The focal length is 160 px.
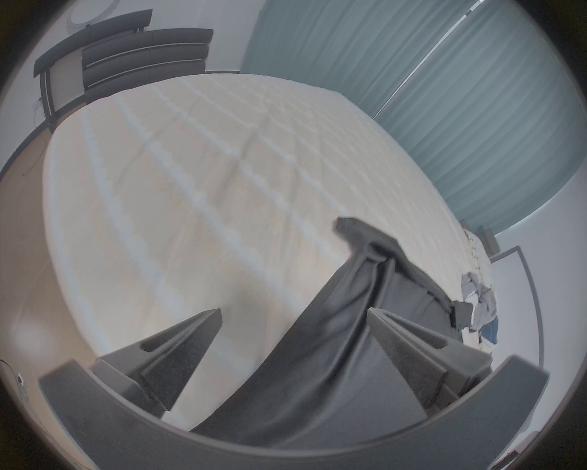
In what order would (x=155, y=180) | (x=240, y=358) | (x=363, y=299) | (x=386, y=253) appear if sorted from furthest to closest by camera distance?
(x=386, y=253) > (x=363, y=299) > (x=155, y=180) > (x=240, y=358)

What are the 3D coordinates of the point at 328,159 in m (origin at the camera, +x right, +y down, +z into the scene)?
(0.069, -0.146, 0.288)

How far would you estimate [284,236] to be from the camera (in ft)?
0.567

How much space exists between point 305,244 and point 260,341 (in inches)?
4.29

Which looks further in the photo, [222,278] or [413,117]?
[413,117]

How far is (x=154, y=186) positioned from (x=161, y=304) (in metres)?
0.118

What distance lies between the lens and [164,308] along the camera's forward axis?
97 millimetres

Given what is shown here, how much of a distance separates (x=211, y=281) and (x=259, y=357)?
7.7 centimetres

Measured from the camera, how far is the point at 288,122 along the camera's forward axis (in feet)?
0.976

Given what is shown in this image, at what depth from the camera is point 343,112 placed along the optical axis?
0.576 metres

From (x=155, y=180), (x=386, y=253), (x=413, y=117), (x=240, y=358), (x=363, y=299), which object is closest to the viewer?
(x=240, y=358)

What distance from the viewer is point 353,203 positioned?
0.839 feet

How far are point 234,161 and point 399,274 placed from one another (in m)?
0.294

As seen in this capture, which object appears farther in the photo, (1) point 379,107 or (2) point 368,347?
(1) point 379,107

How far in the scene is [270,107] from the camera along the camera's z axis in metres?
0.304

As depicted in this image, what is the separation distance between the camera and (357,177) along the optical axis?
308 mm

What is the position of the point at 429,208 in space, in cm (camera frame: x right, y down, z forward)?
(54.1, -10.5, 50.5)

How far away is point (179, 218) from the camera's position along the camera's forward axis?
0.131 meters

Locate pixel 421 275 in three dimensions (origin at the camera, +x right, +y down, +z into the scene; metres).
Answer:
(0.248, 0.078, 0.250)

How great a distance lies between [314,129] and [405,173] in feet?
1.524

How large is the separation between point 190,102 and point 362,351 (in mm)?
457

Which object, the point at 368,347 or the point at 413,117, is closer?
the point at 368,347

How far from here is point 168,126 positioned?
0.166 metres
